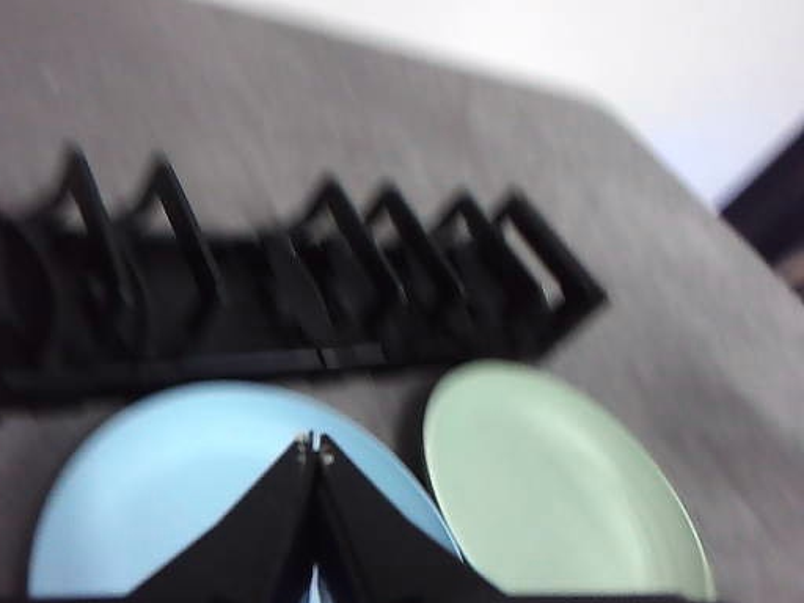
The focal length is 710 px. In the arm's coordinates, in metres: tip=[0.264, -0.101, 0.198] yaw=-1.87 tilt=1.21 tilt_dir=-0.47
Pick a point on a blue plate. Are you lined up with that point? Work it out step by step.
Blue plate: at (178, 473)
Going straight down, the gripper lands: below the picture
Offset right in the picture: about 0.016 m
Offset up in the picture: about 0.120 m
Picture right, in the arm's axes = (cos(yaw), sin(yaw)) = (cos(-1.87), sin(-1.87)) = (-0.295, -0.956)
Picture up, in the arm's axes = (-sin(yaw), cos(yaw)) = (0.956, -0.295)
Move = offset right * picture right + offset up * picture up = 0.016 * (-0.295, -0.956) + 0.120 * (0.956, -0.295) = (0.110, -0.051) m
New position = tip + move = (0.264, -0.101) + (0.110, -0.051) = (0.374, -0.152) m
Length of the move = sqrt(0.110^2 + (-0.051)^2) = 0.121 m
Lined up (within 0.02 m)? 0.121 >= 0.02, so no
